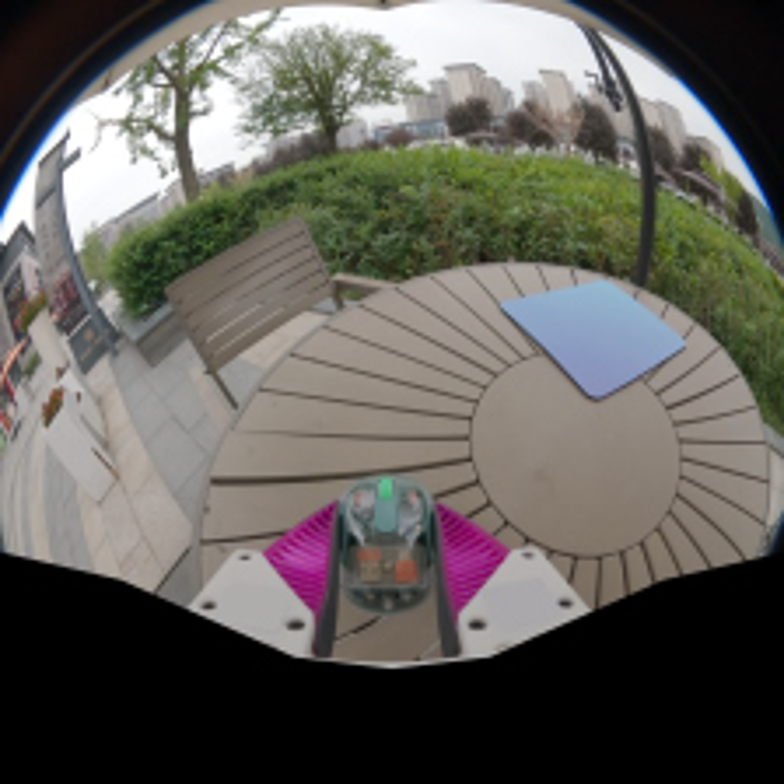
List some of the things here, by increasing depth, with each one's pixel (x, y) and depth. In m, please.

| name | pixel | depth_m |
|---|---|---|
| blue mouse pad | [596, 334] | 0.342 |
| brown wooden bench | [225, 306] | 0.749 |

